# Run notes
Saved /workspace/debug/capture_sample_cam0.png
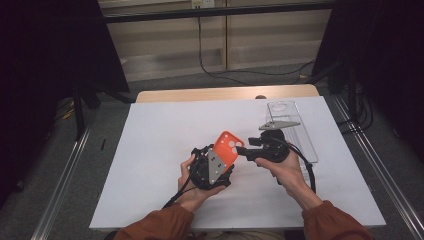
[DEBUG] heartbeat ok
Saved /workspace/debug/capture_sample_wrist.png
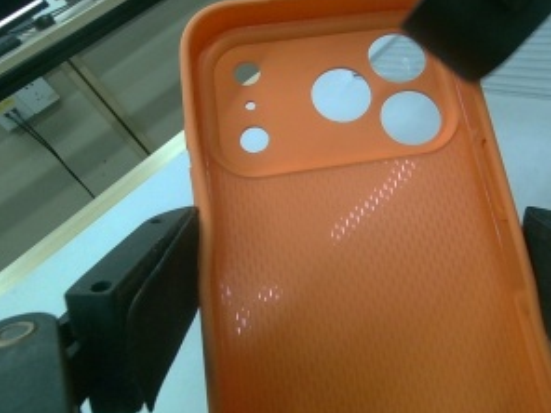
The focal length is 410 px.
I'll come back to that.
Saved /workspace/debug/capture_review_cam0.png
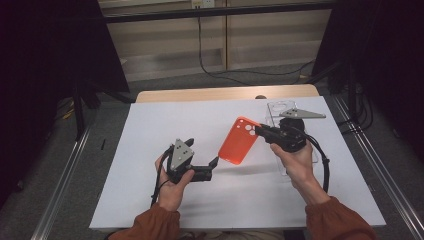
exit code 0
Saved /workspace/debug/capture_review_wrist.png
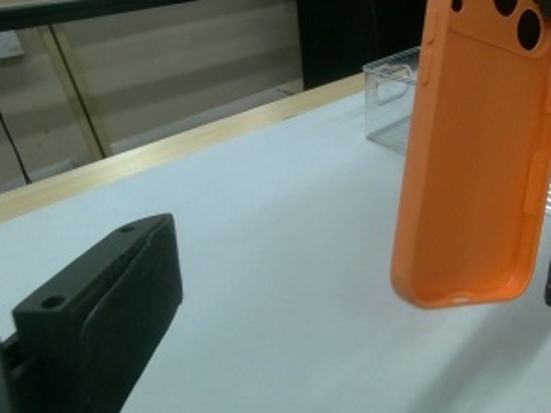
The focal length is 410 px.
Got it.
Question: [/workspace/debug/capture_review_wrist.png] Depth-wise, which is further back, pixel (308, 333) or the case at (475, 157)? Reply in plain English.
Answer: Pixel (308, 333) is further.

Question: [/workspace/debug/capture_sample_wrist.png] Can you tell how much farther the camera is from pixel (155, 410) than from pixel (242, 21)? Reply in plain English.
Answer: That's about 0.107 m.

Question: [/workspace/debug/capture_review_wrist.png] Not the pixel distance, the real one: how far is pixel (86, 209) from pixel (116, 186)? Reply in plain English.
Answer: I'd say 0.035 m.

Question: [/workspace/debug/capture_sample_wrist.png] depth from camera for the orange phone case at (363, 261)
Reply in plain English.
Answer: Roughly 0.089 m from the viewpoint.

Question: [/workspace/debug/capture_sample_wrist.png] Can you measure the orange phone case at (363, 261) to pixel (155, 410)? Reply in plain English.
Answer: roughly 0.169 m

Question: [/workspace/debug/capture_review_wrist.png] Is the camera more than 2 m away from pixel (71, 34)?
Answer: no

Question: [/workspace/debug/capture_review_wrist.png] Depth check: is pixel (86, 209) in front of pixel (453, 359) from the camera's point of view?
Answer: no

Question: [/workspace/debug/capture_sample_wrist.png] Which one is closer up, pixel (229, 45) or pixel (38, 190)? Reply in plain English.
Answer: Pixel (229, 45) is the nearer one.

